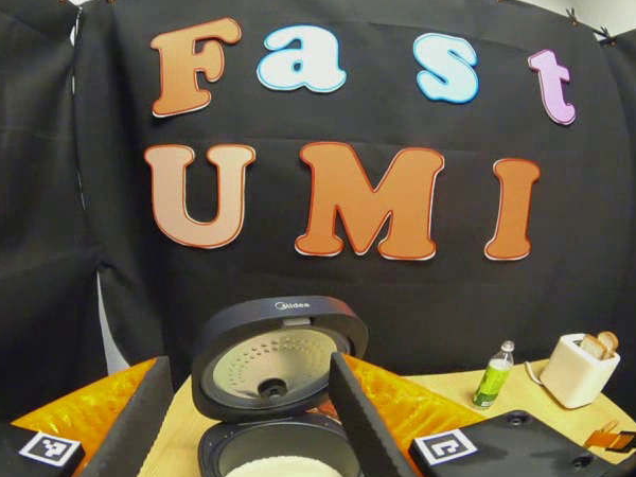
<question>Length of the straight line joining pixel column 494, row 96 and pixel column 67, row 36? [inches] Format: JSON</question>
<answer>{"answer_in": 54.1}</answer>
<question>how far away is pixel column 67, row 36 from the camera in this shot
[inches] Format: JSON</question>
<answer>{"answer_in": 27.5}</answer>
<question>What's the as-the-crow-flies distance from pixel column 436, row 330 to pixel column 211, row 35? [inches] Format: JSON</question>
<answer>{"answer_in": 45.7}</answer>
